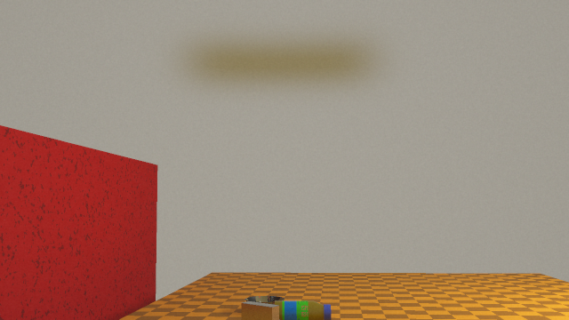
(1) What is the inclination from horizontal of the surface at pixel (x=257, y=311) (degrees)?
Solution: 90
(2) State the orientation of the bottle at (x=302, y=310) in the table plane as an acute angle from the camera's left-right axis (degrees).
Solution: 1
